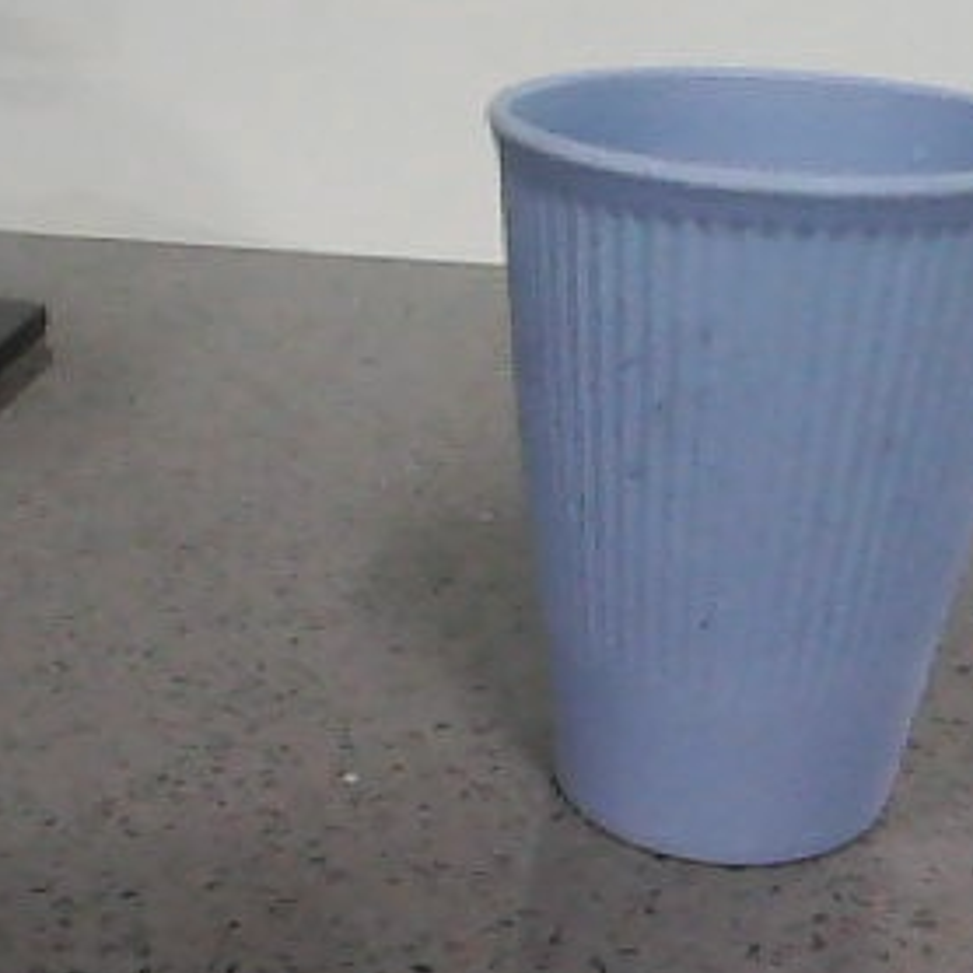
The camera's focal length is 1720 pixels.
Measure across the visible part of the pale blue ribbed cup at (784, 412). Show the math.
Actual size: about 12.6 cm
Opposite edges: (784, 71), (784, 862)
Size in the image = 862 - 71 = 791 px
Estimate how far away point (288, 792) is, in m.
0.279
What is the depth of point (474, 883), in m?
0.258
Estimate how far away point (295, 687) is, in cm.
31.0
